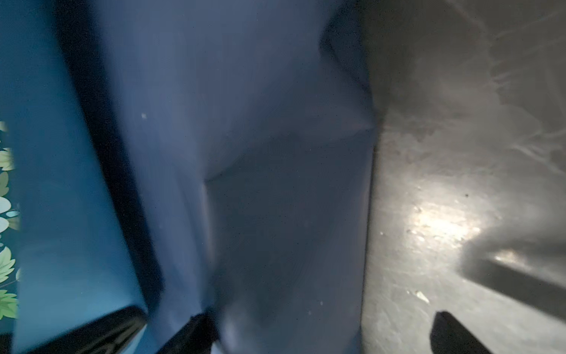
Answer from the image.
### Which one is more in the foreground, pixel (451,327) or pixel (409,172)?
Pixel (451,327)

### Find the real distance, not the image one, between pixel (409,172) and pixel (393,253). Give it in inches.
1.6 inches

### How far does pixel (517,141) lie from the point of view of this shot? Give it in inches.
2.7 inches

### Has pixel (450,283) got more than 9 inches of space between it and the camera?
No

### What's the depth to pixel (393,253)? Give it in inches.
4.6 inches

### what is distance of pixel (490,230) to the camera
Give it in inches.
3.3 inches

